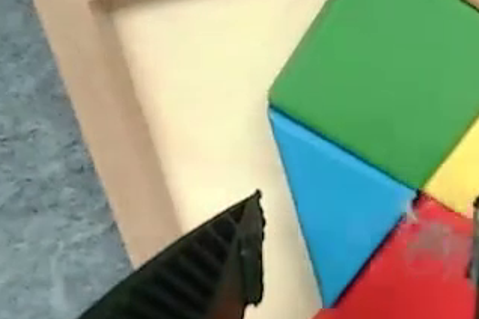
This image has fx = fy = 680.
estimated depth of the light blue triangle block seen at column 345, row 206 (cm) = 13.5
